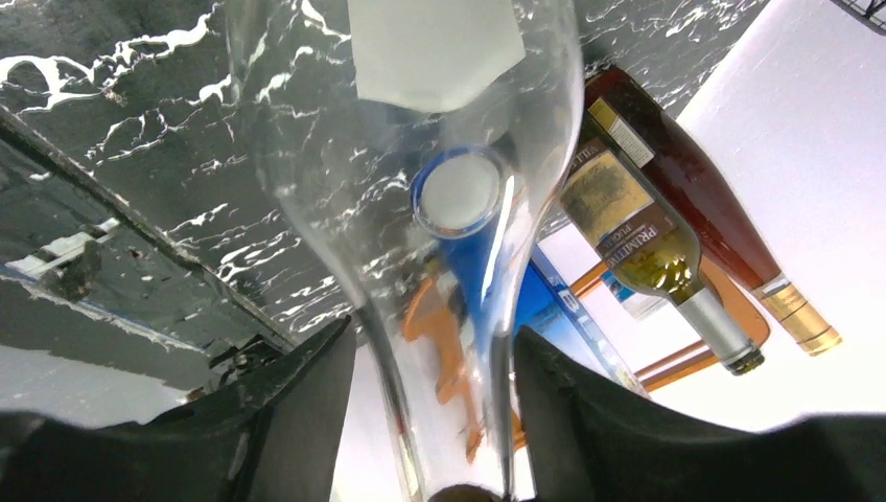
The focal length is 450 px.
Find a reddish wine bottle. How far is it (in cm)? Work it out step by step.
Position in the image: (666, 152)
Endpoints: (599, 73), (824, 350)
Span in the image = √((824 − 599)² + (350 − 73)²) = 357 px
Physical span ≈ 32.1 cm
Depth = focal length × physical span / span in the image = 450 × 32.1 / 357 = 40.5 cm
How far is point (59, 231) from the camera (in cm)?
25.7
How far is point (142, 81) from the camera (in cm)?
20.7
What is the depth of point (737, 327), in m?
0.35
